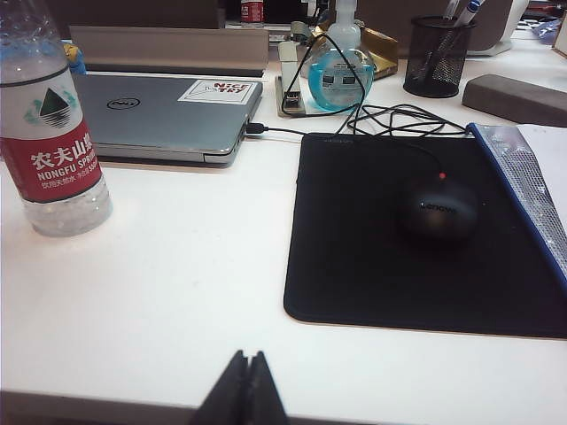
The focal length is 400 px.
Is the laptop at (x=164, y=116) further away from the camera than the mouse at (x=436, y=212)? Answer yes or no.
Yes.
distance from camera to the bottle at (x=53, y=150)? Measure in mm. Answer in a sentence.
The camera is 289 mm from the bottle at (x=53, y=150).
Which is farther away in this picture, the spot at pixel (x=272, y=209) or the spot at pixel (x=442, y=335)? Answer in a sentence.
That's the spot at pixel (x=272, y=209).
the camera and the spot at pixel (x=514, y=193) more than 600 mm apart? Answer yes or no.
No.
